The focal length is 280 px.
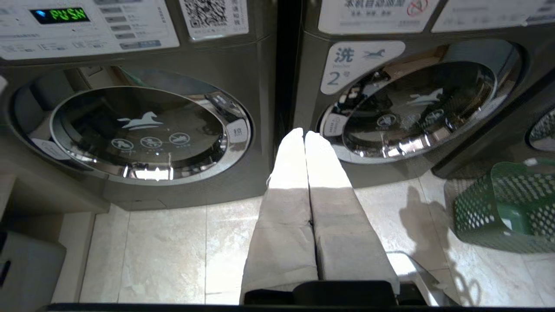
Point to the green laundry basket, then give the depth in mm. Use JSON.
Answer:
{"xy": [507, 207], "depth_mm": 1251}

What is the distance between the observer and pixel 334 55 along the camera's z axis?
0.556 metres

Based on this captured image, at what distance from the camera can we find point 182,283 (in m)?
1.119

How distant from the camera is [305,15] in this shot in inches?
19.92

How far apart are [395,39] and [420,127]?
0.427 meters

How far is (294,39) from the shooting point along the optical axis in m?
0.589

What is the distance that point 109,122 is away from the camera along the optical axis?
68.3 centimetres

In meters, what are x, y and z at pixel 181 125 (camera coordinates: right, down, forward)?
(-0.245, -0.087, 0.716)

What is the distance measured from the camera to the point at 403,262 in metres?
1.171

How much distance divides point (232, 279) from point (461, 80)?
1.026 meters

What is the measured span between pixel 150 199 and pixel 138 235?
0.696ft

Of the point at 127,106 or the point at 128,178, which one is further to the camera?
the point at 128,178

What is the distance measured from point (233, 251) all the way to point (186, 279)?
8.33 inches

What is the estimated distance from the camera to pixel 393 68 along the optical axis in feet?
2.016

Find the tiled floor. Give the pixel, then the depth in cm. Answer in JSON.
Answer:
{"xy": [165, 255], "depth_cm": 116.8}

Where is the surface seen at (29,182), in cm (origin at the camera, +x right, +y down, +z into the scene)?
(-79.8, 7.5, 90.4)

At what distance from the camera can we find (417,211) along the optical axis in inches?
50.33

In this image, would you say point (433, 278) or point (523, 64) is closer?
point (523, 64)

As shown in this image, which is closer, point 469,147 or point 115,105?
point 115,105
